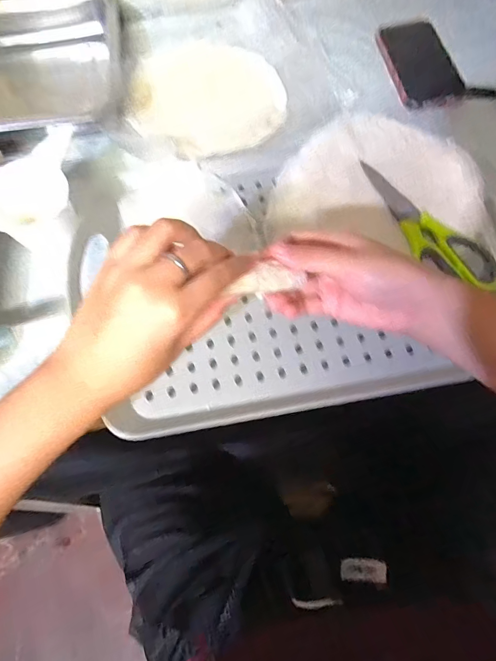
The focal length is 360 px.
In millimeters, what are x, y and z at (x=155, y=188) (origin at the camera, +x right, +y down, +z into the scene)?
(-108, -164, 420)

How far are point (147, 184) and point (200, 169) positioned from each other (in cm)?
6.4

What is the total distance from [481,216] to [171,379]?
36.6cm

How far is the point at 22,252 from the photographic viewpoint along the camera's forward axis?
1.317ft

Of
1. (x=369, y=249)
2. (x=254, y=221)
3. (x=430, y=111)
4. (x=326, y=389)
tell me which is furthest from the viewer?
(x=430, y=111)

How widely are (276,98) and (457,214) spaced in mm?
276

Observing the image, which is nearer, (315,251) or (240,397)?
(315,251)

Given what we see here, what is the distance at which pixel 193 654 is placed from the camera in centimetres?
40.2

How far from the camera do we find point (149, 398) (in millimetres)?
336

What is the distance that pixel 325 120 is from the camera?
446 millimetres

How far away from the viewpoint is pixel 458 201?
39.4cm

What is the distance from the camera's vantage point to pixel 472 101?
1.521ft

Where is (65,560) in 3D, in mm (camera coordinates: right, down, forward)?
(-469, 592, 934)

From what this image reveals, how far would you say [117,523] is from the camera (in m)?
0.53

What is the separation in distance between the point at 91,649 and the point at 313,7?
4.492ft

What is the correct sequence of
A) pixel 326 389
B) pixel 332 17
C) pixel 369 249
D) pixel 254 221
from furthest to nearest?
pixel 332 17, pixel 254 221, pixel 326 389, pixel 369 249

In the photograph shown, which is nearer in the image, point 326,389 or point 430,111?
point 326,389

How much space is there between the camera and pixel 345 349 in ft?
1.16

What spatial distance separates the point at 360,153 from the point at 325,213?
99 mm

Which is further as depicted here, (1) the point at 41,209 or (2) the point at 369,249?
(1) the point at 41,209

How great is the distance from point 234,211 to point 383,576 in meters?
0.43

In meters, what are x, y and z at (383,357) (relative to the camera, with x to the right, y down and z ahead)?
(0.130, 0.026, 0.350)

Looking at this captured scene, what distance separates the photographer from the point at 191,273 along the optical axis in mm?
221
